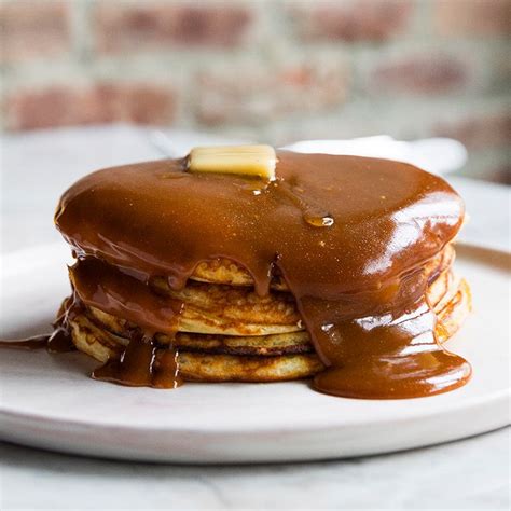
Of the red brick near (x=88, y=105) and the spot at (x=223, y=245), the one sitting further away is the red brick near (x=88, y=105).
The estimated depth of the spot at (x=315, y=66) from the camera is 210cm.
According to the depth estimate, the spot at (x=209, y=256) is 85cm from the camera.
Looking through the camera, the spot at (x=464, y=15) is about 220cm away.
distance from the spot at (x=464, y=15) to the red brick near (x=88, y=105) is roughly 57cm
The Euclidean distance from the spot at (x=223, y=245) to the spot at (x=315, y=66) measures 128cm.
